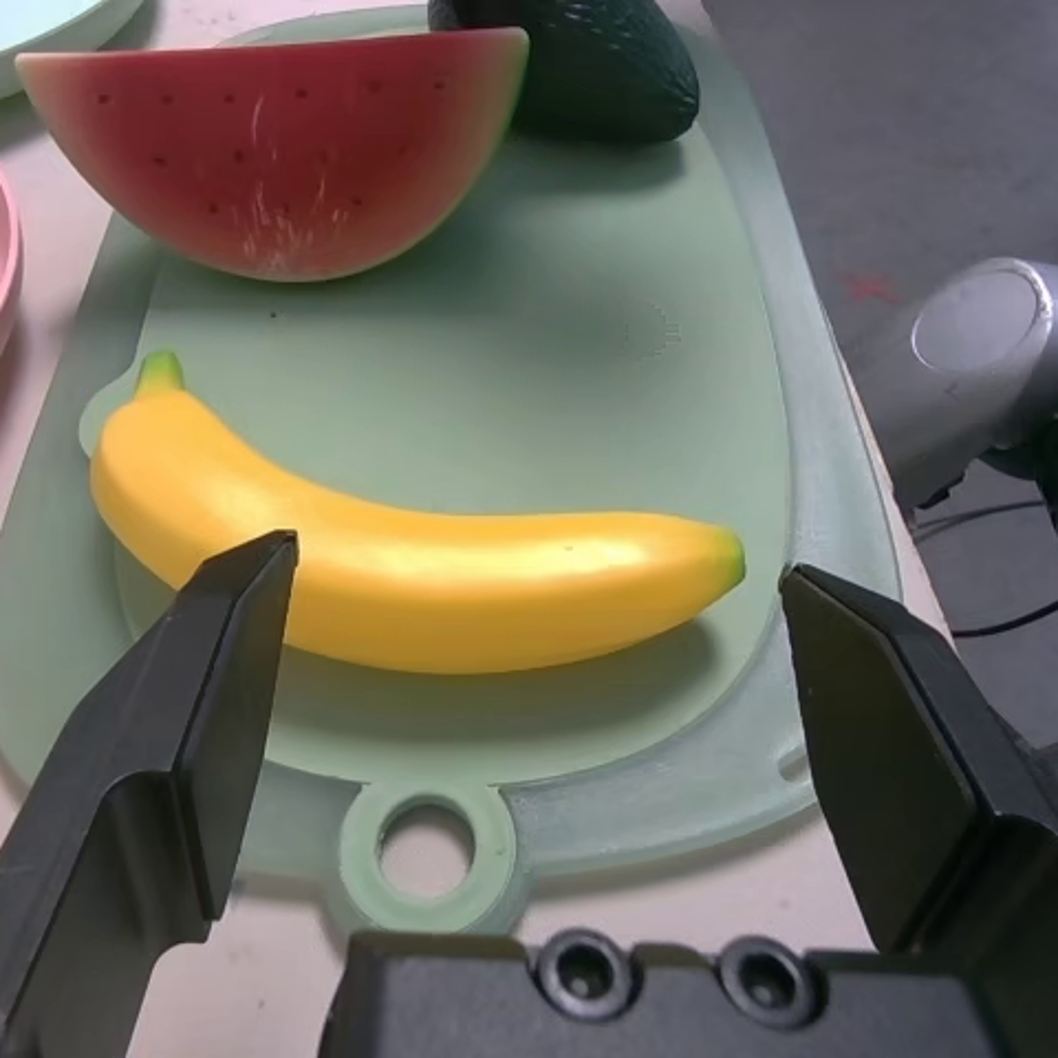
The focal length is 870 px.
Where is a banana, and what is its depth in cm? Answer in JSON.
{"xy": [426, 574], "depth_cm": 18.3}
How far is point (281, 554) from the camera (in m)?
0.117
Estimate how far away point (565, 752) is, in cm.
18.8
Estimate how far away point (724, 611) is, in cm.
20.4
